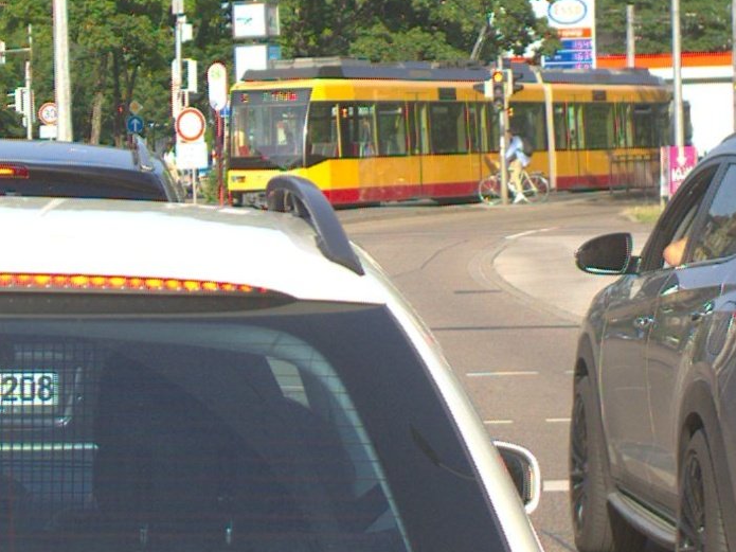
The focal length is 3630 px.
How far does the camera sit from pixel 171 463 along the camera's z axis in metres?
3.61

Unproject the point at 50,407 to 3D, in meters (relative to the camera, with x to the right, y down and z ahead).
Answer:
(-0.32, 0.13, 3.68)

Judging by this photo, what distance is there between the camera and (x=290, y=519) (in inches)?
140

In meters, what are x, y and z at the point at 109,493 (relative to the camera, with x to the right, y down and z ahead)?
(-0.26, 0.22, 3.65)

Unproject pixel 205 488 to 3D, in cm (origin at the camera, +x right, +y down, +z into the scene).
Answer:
(-15, 20, 348)

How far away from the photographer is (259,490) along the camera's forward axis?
355 centimetres

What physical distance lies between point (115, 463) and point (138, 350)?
152 millimetres

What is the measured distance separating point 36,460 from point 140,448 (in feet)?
0.82

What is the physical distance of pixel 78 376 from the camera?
353cm

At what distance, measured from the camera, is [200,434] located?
11.7ft

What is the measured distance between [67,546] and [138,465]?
1.10ft

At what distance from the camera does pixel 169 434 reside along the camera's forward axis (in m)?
3.59

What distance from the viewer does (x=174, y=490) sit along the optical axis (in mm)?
3526

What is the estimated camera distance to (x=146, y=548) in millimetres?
3510

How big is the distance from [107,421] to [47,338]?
15 centimetres

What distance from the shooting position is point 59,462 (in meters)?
3.51

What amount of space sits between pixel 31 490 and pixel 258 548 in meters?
0.28

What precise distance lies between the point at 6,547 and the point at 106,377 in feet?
1.02
